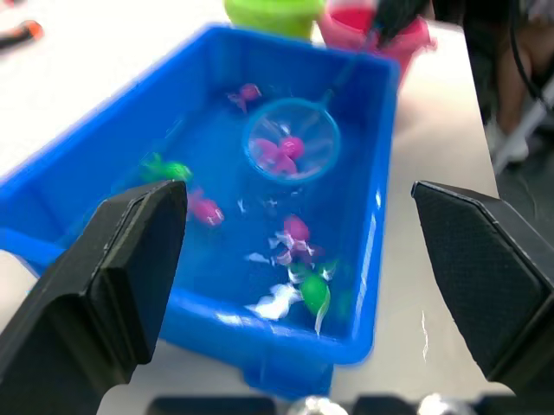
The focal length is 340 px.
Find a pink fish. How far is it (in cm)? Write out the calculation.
Location: (204, 209)
Opposite edges: (196, 217), (212, 201)
Size in the image = √((212 − 196)² + (217 − 201)²) = 23 px
Physical size ≈ 1.6 cm
Depth = focal length × physical size ÷ size in the image = 340 × 1.6 ÷ 23 = 23.7 cm
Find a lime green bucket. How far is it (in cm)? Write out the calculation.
Location: (286, 17)
Opposite edges: (230, 19), (315, 19)
Size in the image = 315 − 230 = 85 px
Physical size ≈ 8.9 cm
Depth = focal length × physical size ÷ size in the image = 340 × 8.9 ÷ 85 = 35.6 cm
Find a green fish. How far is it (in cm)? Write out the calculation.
Location: (158, 169)
Opposite edges: (144, 167), (187, 167)
Size in the image = 187 − 144 = 43 px
Physical size ≈ 3.3 cm
Depth = focal length × physical size ÷ size in the image = 340 × 3.3 ÷ 43 = 26.1 cm
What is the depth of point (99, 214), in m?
0.067
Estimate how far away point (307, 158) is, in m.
0.264
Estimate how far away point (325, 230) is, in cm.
23.4
